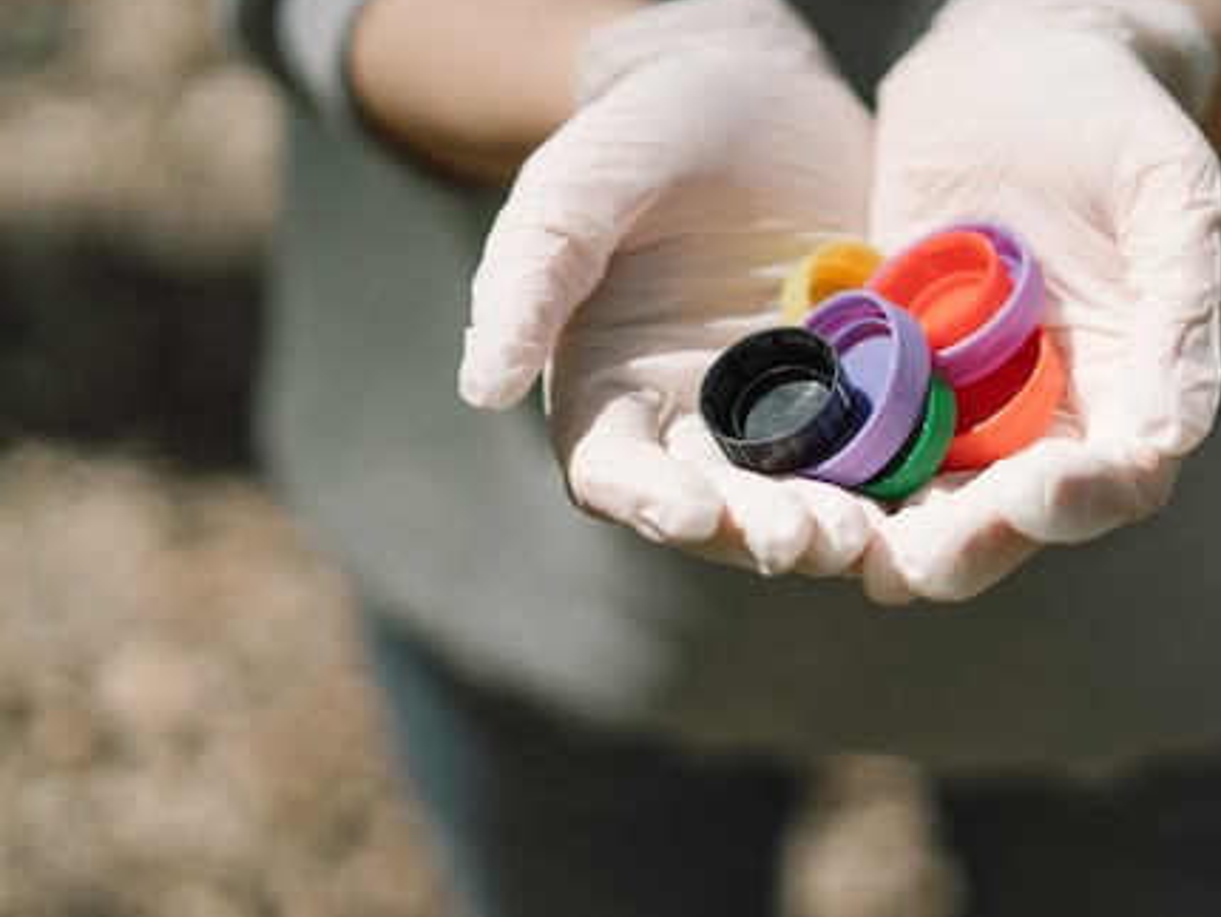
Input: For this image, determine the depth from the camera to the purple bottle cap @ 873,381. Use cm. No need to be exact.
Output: Around 73 centimeters.
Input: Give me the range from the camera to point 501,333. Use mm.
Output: Around 646 millimeters.
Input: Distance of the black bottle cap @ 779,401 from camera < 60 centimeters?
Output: No.
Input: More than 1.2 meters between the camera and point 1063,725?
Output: No.
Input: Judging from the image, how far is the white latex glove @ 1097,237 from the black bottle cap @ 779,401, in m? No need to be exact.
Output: Around 0.08 meters.
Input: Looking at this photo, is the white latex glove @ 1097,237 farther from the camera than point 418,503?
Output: No.
